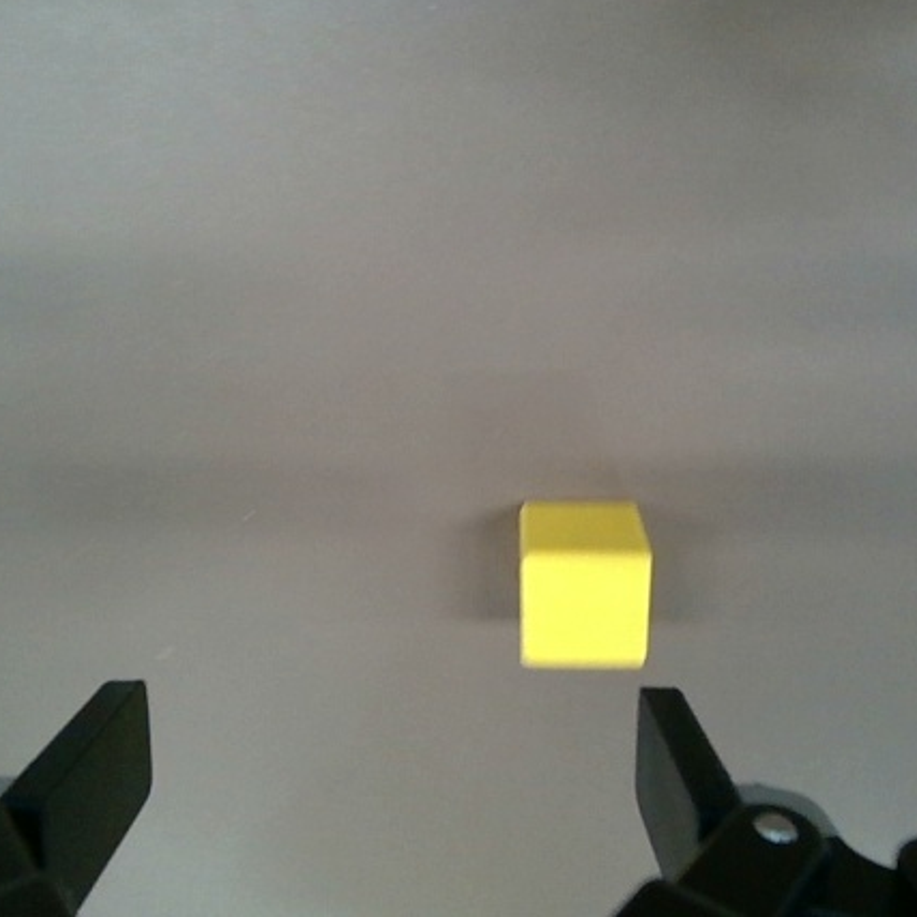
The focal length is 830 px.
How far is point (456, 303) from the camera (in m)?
0.337
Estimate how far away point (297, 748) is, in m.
0.413
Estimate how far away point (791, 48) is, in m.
0.299
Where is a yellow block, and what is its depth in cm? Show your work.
Pixel: (583, 550)
Edge pixels: (586, 501), (586, 666)
Span in the image = 666 - 501 = 165 px
Real span ≈ 6.8 cm
Distance from the camera = focal length * real span / span in the image = 830 * 6.8 / 165 = 34.2 cm
